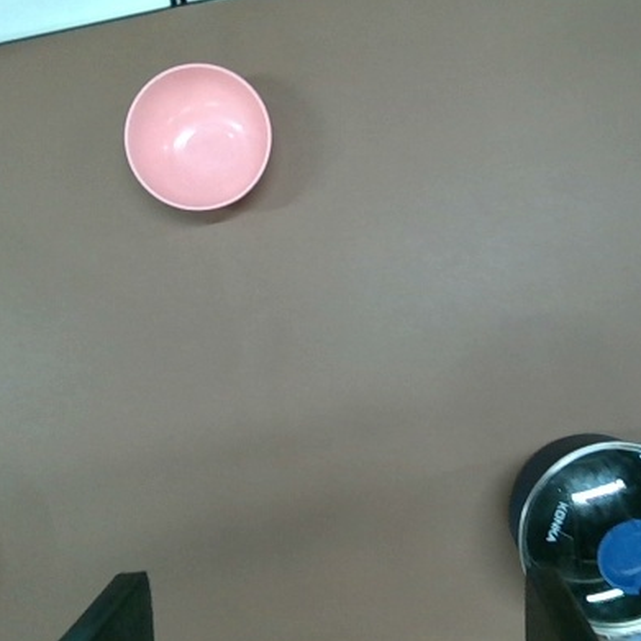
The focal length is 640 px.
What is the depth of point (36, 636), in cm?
65.0
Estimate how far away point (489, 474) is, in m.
0.639
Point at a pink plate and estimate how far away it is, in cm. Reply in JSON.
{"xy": [197, 122], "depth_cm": 61.8}
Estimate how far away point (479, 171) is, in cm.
62.9
